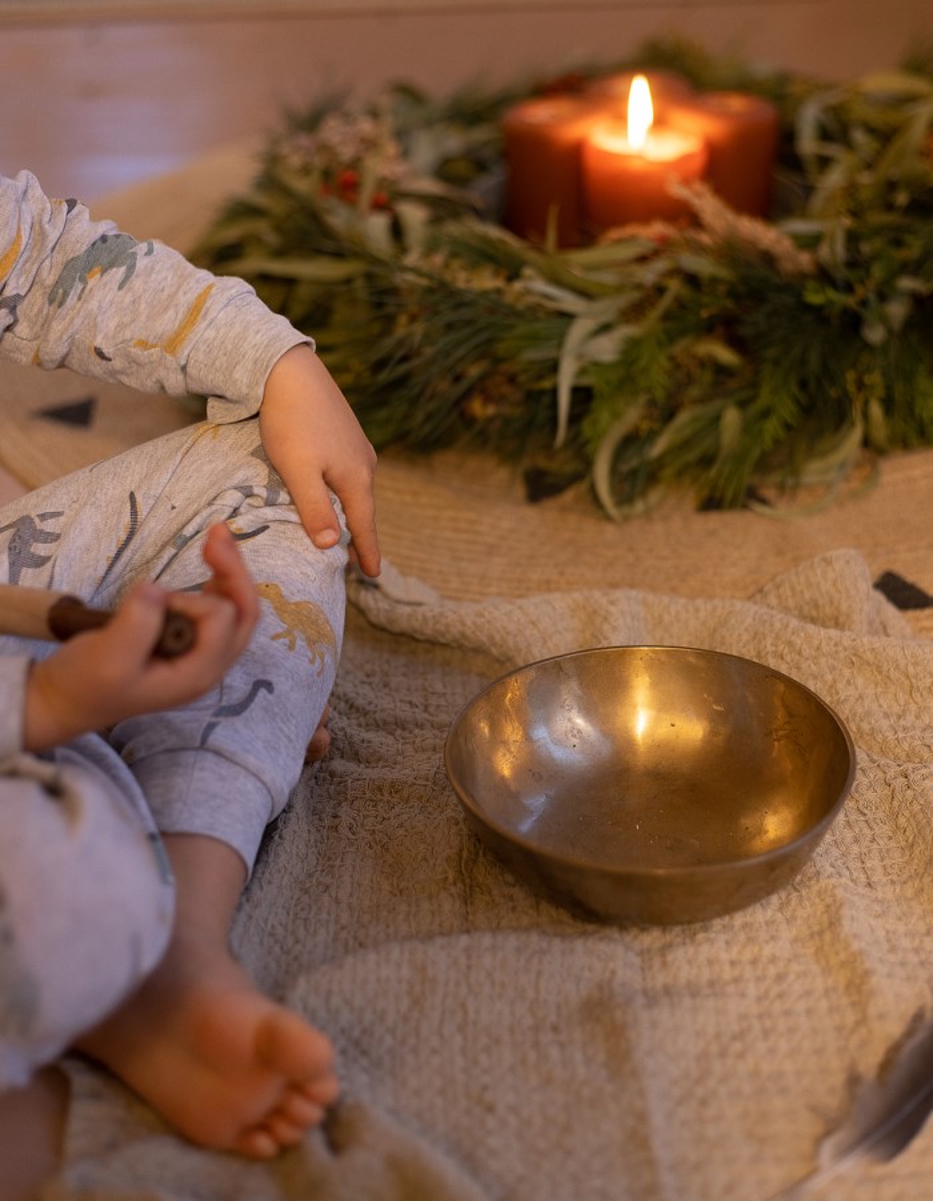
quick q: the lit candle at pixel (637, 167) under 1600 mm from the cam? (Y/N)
Y.
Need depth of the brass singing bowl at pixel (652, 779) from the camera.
871 mm.
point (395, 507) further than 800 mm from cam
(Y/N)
Y.
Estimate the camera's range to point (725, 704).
883 mm.
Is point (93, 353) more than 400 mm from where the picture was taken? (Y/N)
Y.
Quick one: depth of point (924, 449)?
1183 mm.
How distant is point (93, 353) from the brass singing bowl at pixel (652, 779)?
325 mm.
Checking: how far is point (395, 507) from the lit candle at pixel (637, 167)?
275 mm.
